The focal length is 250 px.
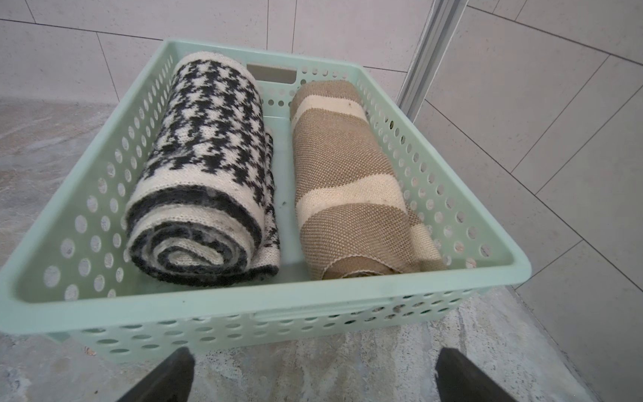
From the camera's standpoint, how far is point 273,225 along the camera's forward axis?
215 mm

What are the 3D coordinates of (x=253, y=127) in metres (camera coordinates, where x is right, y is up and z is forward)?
(-0.068, 0.067, 0.249)

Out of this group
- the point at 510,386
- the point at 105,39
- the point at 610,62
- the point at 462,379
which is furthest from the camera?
the point at 105,39

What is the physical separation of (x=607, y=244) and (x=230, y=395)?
1.086 ft

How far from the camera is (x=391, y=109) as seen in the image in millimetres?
280

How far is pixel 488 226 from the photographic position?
0.548ft

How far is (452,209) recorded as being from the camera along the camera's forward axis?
0.195 m

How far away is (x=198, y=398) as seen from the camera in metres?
0.142

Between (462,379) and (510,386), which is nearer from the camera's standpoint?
(462,379)

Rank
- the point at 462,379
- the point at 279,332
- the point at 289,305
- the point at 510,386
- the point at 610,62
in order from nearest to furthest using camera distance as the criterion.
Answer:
the point at 462,379 < the point at 289,305 < the point at 279,332 < the point at 510,386 < the point at 610,62

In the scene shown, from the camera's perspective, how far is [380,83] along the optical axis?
1.475 ft

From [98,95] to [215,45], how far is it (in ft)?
0.610

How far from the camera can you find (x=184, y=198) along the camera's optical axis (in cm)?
14.9

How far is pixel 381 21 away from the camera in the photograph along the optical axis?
1.272 feet

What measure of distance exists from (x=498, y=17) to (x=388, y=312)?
364 mm

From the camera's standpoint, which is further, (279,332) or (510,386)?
(510,386)

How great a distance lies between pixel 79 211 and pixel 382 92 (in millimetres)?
293

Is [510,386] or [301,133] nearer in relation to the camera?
[510,386]

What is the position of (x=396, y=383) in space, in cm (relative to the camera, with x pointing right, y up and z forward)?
(5.1, -11.5, 16.7)

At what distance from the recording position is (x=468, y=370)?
0.251ft

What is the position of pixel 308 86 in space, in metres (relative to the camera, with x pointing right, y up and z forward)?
(-0.017, 0.143, 0.344)

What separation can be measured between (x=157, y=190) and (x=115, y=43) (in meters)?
0.306

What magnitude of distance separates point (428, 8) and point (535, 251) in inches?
13.67
